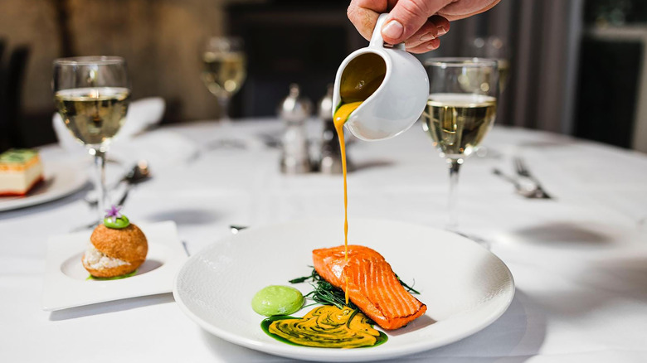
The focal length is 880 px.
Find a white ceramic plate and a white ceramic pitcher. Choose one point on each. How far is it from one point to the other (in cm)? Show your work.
White ceramic plate: pixel (102, 291), depth ≈ 76.1 cm
White ceramic pitcher: pixel (389, 94), depth ≈ 71.8 cm
Gap in the image plane ≈ 29.6 cm
Depth gap = 76.1 − 71.8 = 4.3 cm
Total distance = √(gap in the image plane² + depth gap²) = √(29.6² + 4.3²) = 29.9 cm
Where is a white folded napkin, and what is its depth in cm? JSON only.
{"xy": [128, 131], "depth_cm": 139.6}
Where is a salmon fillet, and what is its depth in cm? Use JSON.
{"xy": [369, 284], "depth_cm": 72.5}
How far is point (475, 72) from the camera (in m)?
0.875
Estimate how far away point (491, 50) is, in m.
1.490
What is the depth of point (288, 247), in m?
0.852
